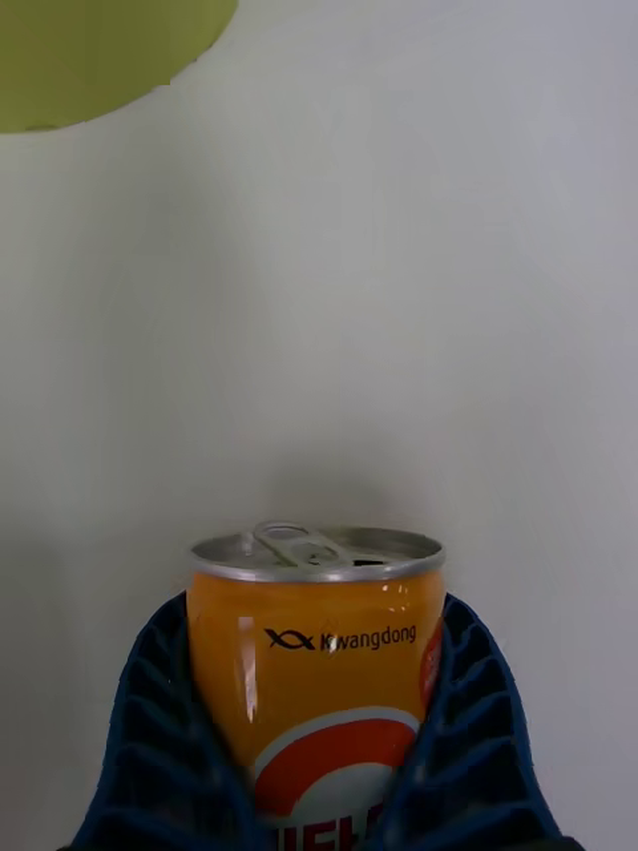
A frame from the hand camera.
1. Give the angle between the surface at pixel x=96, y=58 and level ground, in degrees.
84°
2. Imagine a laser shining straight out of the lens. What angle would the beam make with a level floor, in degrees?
81°
